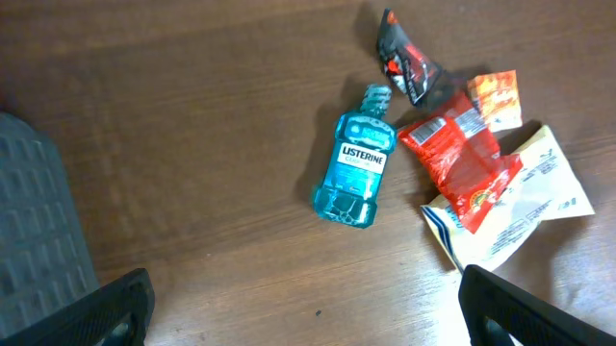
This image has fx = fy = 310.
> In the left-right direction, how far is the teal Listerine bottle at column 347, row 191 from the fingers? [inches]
right 1.9
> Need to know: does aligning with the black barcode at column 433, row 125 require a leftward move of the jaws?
no
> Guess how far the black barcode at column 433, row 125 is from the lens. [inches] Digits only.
15.4
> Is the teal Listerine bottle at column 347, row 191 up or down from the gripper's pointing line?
down
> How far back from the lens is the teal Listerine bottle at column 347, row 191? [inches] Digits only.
14.9
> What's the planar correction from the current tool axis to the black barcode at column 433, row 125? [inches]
right 6.2 and down 1.8
